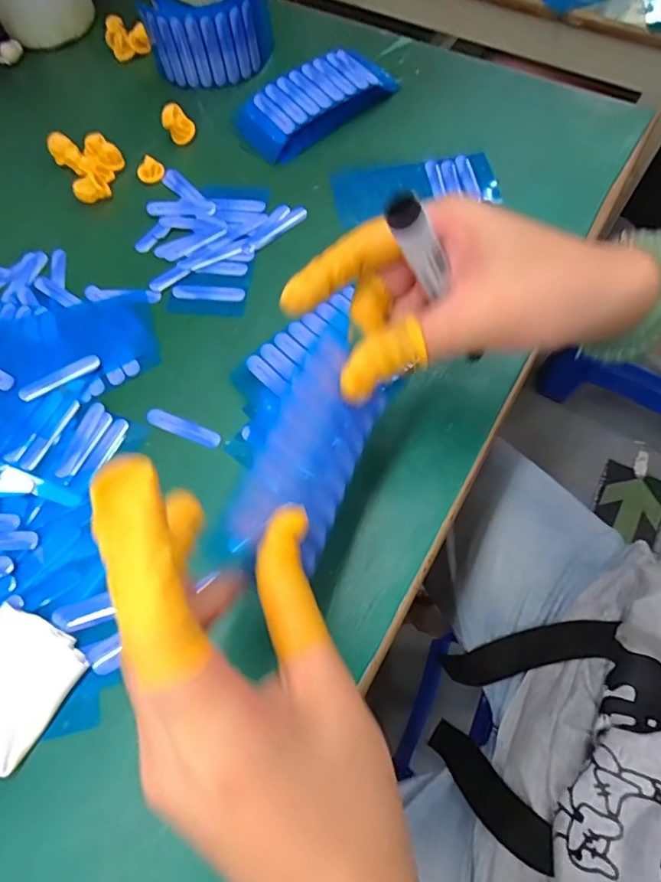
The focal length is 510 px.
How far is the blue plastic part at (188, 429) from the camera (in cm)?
31.2
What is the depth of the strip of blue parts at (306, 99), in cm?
40.7
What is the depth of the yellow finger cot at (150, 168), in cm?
39.5
